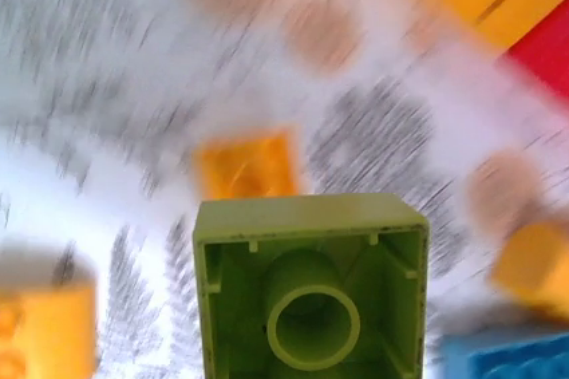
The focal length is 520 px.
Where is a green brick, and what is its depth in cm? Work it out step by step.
Position in the image: (312, 281)
Opposite edges: (205, 370), (419, 370)
Span in the image = 419 - 205 = 214 px
True span: about 3.1 cm
Distance from the camera = focal length * true span / span in the image = 520 * 3.1 / 214 = 7.5 cm
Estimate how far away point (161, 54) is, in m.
0.178
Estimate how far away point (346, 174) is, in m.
0.203
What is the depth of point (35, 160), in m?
0.168
